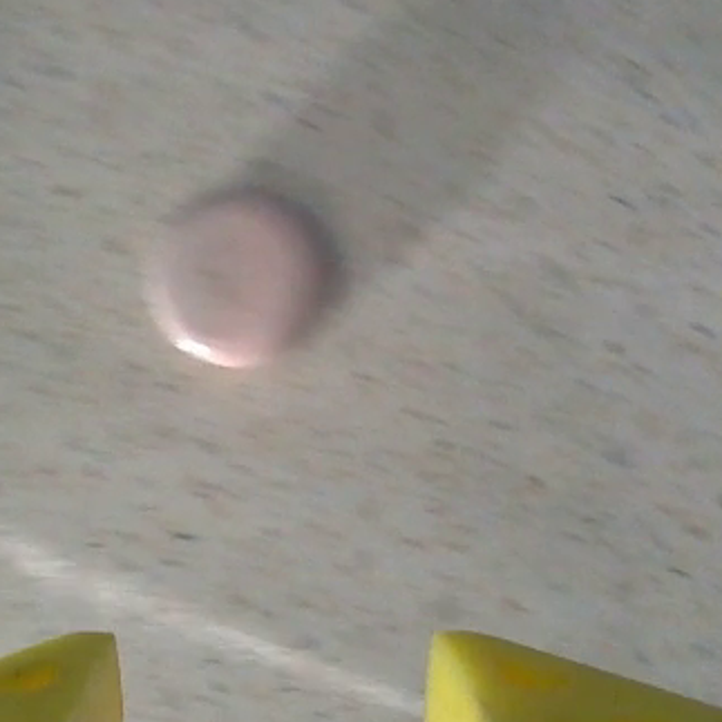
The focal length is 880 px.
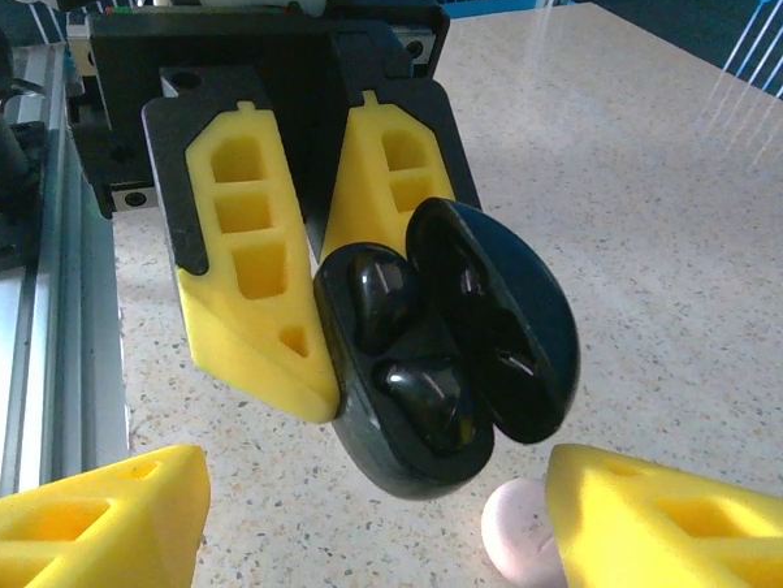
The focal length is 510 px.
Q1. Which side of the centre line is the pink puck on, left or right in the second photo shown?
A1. Right.

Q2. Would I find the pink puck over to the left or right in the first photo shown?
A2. Left.

